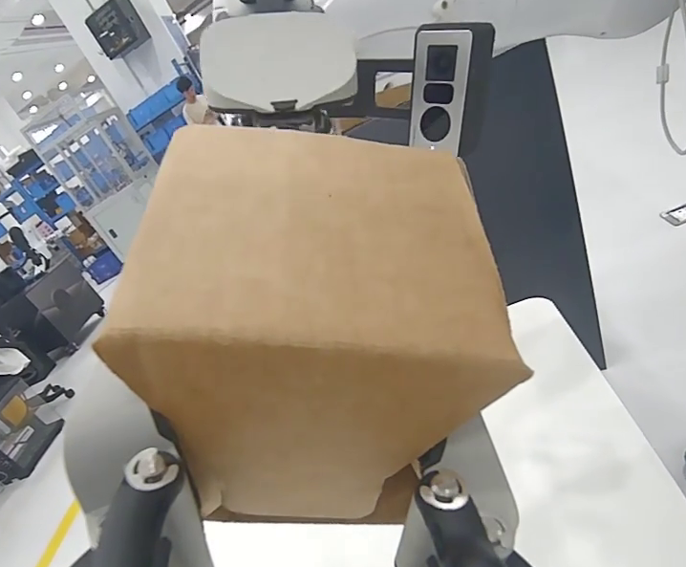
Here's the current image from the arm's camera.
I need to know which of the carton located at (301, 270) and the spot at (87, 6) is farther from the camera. The spot at (87, 6)
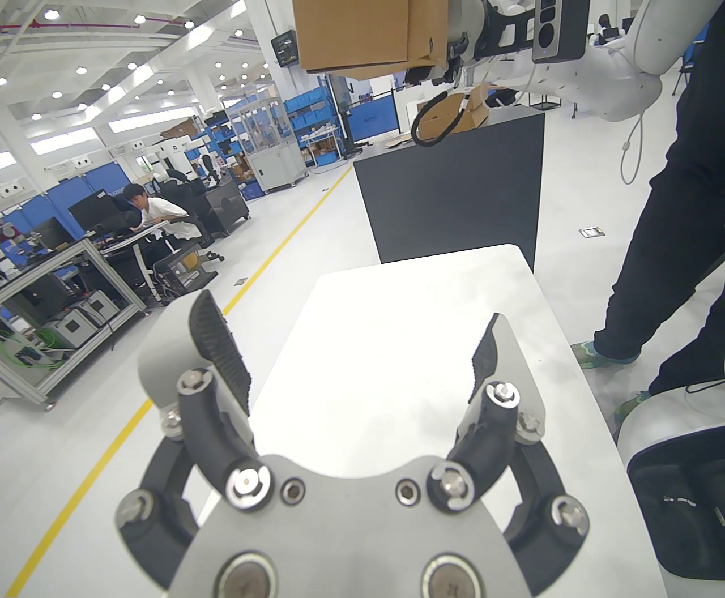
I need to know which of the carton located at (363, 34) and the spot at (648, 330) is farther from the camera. The spot at (648, 330)
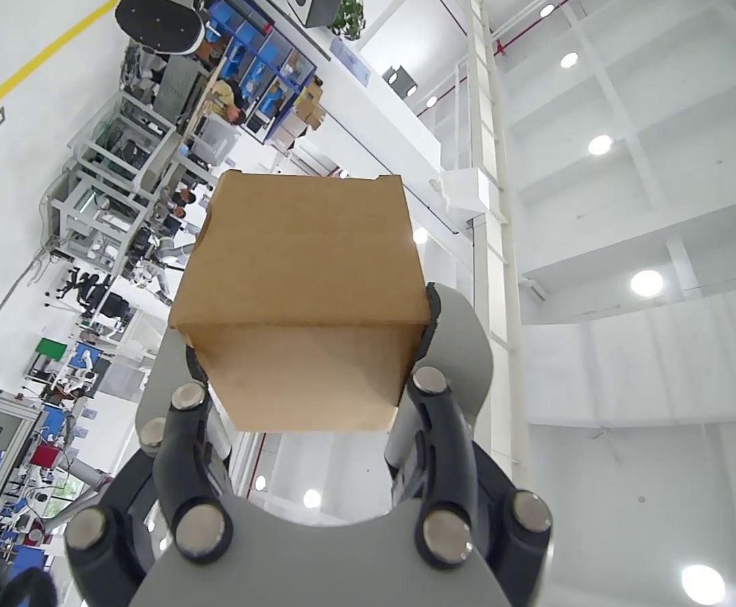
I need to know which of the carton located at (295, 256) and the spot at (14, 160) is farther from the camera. The spot at (14, 160)
